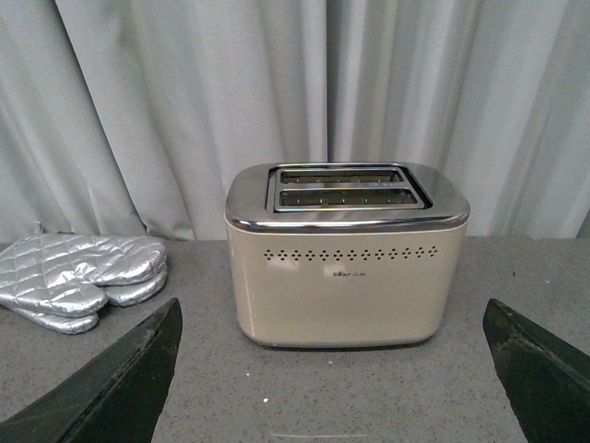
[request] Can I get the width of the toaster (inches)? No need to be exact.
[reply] approximately 9 inches
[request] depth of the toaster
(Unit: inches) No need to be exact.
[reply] approximately 14 inches
